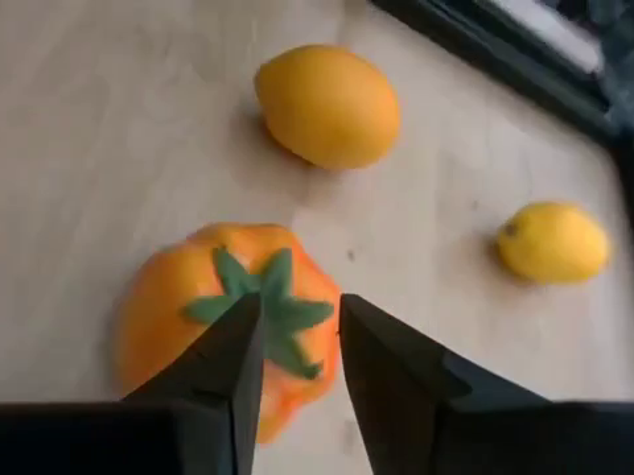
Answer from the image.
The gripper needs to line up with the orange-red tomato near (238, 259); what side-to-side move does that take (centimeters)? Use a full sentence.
The left-right offset of the orange-red tomato near (238, 259) with respect to the end effector is 1.9 centimeters left.

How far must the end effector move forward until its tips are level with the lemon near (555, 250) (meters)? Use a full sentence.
The approach-axis offset between the TCP and the lemon near (555, 250) is 0.136 meters.

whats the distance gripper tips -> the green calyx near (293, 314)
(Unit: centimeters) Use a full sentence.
Distance from the claw tips to the green calyx near (293, 314) is estimated at 1.7 centimeters.

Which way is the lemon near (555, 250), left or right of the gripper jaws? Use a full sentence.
The lateral correction needed for the lemon near (555, 250) is to the right.

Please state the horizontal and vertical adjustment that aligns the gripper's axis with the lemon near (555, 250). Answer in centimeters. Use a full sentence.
The sideways and vertical offset from the gripper's axis to the lemon near (555, 250) is 16.0 centimeters right and 3.8 centimeters down.

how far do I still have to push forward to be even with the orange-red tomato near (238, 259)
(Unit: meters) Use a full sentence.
Counting only the direction the gripper points, the orange-red tomato near (238, 259) is ahead of the jaw tips by 0.027 meters.

